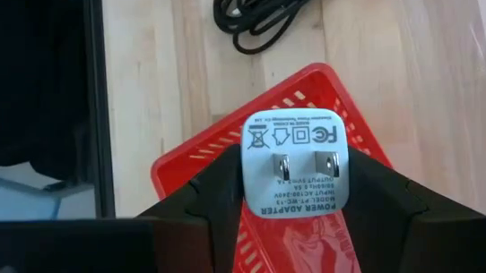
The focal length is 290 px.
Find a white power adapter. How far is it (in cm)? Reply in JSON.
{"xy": [293, 138], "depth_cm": 8.5}
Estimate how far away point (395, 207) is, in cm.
6.8
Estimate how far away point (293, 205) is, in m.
0.08
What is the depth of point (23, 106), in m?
0.46
